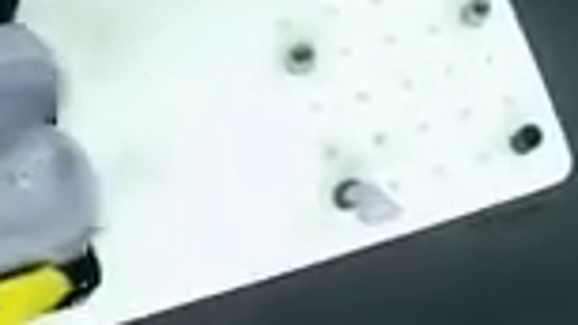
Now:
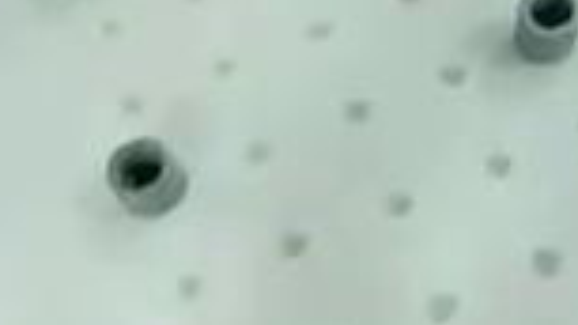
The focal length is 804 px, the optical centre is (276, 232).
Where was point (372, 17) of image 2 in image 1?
out of view
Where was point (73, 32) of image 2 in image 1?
out of view
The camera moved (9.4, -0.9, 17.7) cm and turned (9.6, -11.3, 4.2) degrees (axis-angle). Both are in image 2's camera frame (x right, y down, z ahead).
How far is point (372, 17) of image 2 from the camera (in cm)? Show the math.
Same point in image 1: out of view, so can't triangulate
Estimated depth: about 15.4 cm
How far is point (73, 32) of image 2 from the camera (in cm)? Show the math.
Same point in image 1: out of view, so can't triangulate
Estimated depth: about 16.6 cm
